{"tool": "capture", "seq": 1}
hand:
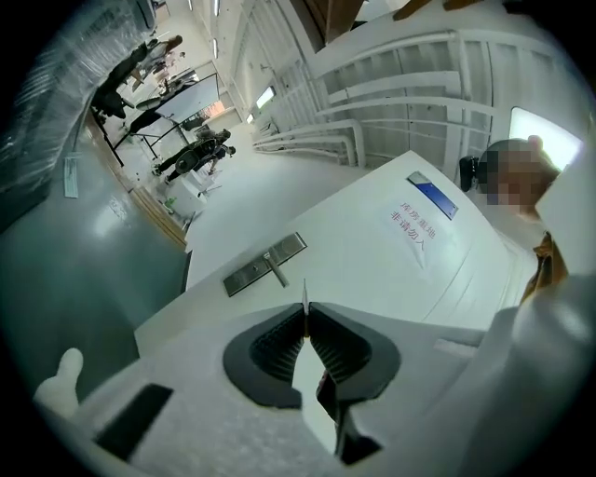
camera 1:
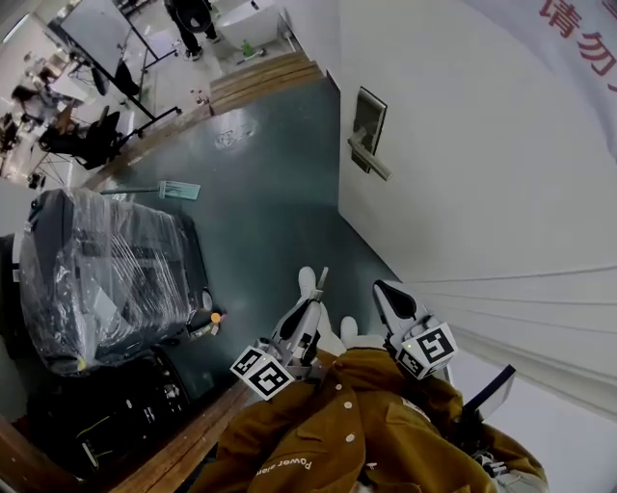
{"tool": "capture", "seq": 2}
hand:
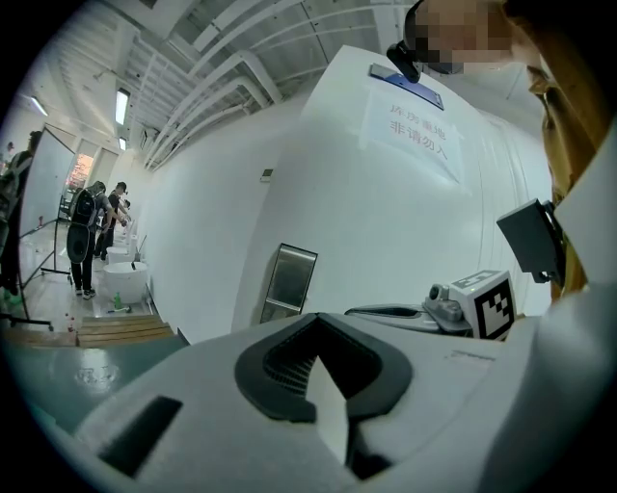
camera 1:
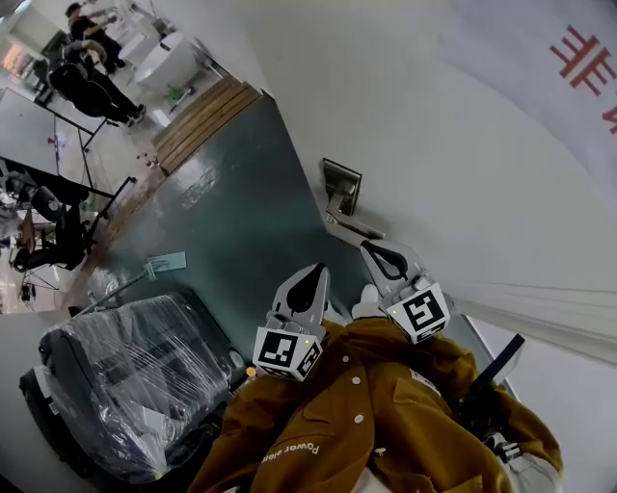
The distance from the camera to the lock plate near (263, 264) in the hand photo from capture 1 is 19.0 inches.
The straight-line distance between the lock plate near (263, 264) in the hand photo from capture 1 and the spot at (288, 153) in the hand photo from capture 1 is 118.6 inches.
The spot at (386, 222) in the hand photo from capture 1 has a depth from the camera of 19.2 inches.
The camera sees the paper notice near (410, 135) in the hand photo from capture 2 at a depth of 10.7 inches.
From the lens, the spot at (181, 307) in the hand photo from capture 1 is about 18.1 inches away.
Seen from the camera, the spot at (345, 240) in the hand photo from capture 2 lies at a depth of 10.5 inches.
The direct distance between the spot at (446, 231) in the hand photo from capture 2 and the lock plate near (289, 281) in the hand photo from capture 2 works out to 14.4 inches.
